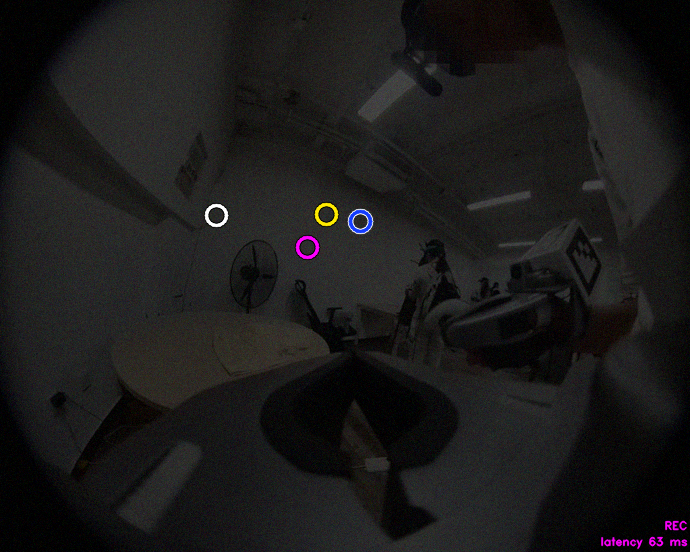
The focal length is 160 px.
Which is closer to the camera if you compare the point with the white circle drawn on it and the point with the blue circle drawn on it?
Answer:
The point with the white circle drawn on it.
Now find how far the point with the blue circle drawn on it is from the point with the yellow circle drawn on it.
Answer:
0.67 meters.
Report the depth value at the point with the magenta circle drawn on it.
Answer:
2.36 meters.
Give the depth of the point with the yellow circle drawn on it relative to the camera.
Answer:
2.50 meters.
